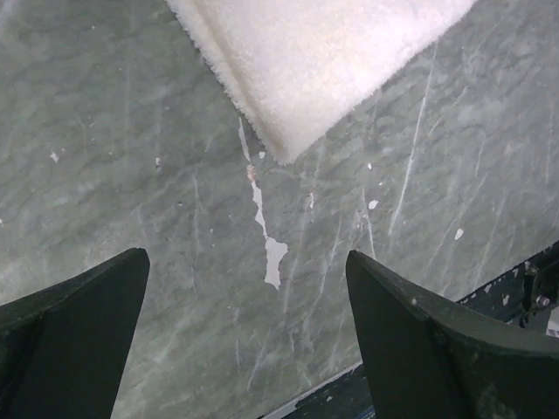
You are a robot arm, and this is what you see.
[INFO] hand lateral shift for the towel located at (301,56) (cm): 2.5 to the right
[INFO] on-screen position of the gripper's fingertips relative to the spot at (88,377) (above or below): above
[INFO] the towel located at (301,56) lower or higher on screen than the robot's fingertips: higher
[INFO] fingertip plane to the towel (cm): 9.6
